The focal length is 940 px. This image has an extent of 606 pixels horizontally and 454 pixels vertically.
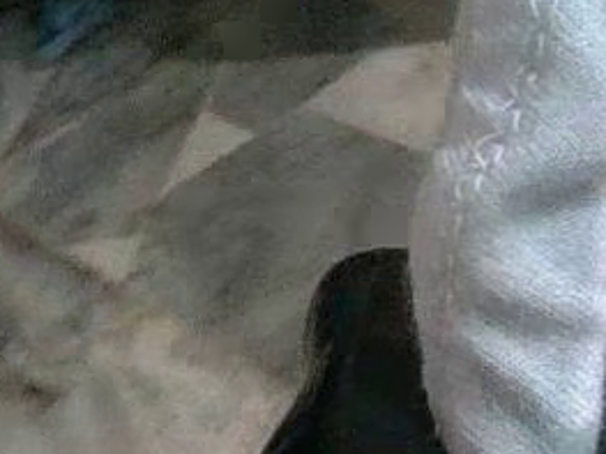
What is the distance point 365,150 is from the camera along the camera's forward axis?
3.309 ft

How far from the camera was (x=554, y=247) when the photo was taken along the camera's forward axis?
0.059 meters

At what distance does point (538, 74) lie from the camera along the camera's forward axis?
0.195 ft

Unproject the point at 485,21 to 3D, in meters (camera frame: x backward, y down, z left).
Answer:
(-0.061, -0.014, -0.012)

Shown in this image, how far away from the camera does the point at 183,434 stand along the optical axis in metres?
0.946

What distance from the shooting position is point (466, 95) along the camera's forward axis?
0.062 meters

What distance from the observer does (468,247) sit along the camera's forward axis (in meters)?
0.059

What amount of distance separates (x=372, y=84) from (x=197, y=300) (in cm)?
30.9

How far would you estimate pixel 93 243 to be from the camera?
44.32 inches

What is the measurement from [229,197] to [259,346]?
194 millimetres

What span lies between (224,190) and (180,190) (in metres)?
0.061

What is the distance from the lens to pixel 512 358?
0.058 meters

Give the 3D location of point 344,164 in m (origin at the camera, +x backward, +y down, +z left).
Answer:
(-1.013, -0.068, -0.047)

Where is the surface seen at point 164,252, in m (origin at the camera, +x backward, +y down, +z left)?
(-1.067, 0.028, 0.152)

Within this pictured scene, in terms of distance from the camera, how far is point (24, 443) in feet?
3.378
